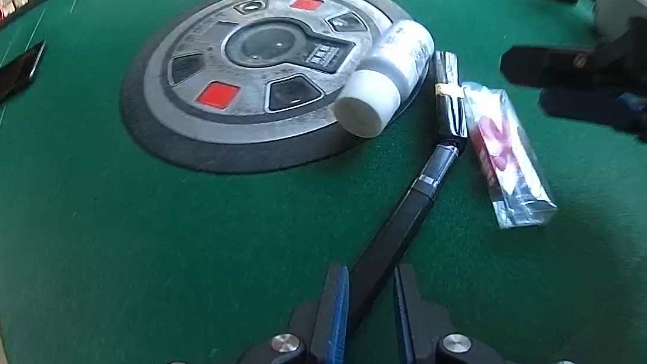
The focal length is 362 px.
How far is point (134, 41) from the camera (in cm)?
25.0
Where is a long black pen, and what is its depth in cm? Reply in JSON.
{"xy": [402, 211], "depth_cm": 15.9}
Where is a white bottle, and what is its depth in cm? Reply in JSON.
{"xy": [391, 75], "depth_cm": 18.3}
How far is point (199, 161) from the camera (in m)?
0.182
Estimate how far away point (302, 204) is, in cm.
17.1
